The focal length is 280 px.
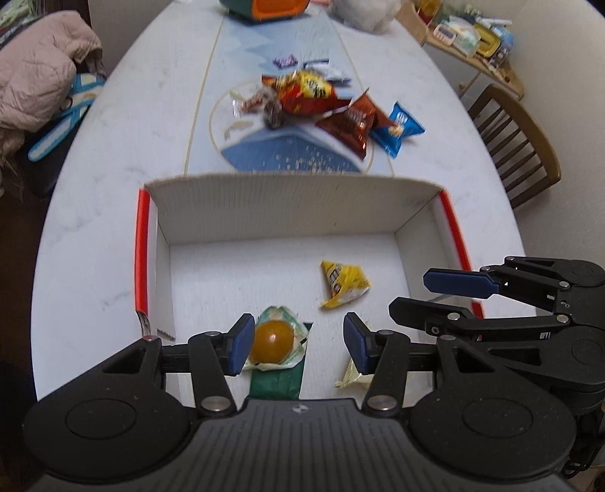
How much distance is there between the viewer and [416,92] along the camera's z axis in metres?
0.529

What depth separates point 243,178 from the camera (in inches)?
8.28

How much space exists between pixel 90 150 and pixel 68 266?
0.171 meters

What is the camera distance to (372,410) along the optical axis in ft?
0.189

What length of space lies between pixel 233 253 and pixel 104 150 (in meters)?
0.244

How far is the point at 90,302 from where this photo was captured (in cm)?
23.9

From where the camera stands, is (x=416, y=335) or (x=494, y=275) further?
(x=416, y=335)

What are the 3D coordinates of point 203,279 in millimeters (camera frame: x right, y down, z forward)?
(-98, 27, 278)

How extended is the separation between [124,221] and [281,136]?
0.237 metres

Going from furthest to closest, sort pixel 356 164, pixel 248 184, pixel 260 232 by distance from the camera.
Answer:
pixel 356 164
pixel 260 232
pixel 248 184

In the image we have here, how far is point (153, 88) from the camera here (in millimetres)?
363

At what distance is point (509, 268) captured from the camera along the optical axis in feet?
0.511

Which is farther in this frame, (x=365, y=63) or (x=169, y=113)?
(x=365, y=63)

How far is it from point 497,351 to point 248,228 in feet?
0.787

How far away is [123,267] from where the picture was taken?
0.262 metres

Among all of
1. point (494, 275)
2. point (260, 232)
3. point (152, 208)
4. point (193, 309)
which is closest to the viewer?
point (494, 275)

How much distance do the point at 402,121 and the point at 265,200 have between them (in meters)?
0.302

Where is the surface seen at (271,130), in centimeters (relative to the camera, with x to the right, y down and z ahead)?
(-4.0, -17.4, 37.7)

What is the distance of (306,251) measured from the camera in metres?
0.317

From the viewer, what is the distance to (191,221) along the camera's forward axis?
24.8cm

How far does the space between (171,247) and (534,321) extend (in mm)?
313

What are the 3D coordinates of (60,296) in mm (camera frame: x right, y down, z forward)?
(-266, 48, 229)

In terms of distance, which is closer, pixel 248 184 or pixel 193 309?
pixel 248 184
